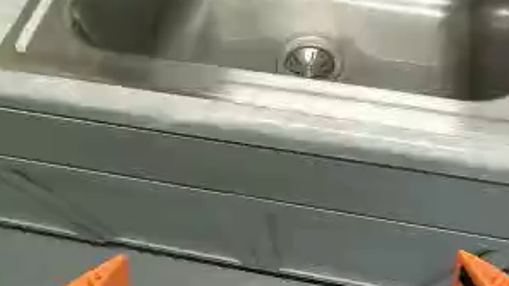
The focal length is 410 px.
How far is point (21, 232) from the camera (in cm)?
126.0
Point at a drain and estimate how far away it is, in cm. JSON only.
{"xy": [309, 59], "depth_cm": 71.2}
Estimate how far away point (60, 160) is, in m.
0.585
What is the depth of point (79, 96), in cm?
42.8
